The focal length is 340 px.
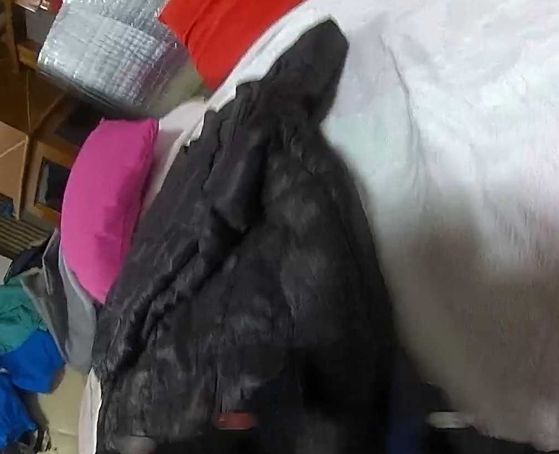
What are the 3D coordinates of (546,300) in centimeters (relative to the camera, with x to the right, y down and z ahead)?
(8.5, 2.2, 8.3)

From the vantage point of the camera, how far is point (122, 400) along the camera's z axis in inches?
13.45

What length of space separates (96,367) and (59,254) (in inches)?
24.43

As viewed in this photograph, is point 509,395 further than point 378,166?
No

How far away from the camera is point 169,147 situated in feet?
2.154

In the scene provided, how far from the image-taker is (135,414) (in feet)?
0.903

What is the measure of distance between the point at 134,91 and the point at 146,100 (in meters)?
0.057

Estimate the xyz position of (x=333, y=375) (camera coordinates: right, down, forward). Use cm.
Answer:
(1.7, 5.1, 10.7)

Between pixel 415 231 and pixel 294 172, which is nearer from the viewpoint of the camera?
pixel 415 231

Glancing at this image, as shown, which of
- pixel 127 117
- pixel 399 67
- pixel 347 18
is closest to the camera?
pixel 399 67

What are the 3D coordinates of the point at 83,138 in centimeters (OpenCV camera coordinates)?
(-68.9, -32.0, 101.1)

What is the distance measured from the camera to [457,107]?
149 mm

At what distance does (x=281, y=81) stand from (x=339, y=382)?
0.192 meters

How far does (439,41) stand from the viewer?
184 millimetres

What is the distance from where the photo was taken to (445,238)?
126 mm

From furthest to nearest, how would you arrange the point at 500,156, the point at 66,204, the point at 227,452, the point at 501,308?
the point at 66,204 → the point at 500,156 → the point at 501,308 → the point at 227,452

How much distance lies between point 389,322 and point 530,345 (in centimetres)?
5.7

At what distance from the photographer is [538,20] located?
12.5cm

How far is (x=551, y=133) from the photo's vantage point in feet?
0.332

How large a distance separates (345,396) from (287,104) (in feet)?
0.545

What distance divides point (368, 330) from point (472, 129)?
104 millimetres

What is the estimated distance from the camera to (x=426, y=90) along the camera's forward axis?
0.174 m

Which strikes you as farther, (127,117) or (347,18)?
(127,117)
